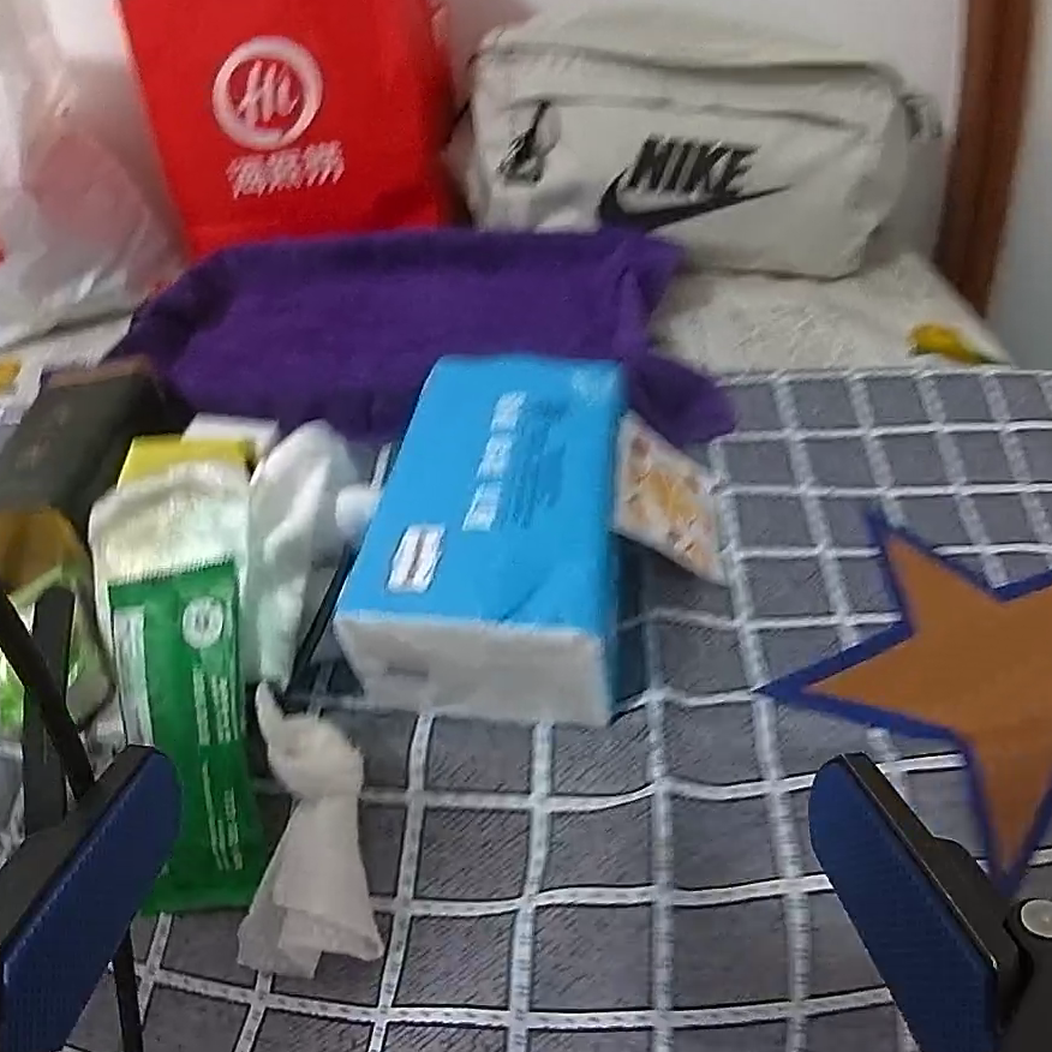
Sweeping sideways from the photo's centre, which direction gets you to the green packet near (195, 710) before you hit the edge, right or left? Answer: left
A sideways reach starts at the blue tissue pack and ends at the white crumpled tissue. Which image direction is that, right or left? Answer: left
If the robot pushed the white crumpled tissue sideways toward the blue tissue pack, would it push to the right or left, as seen by the camera? Answer: right
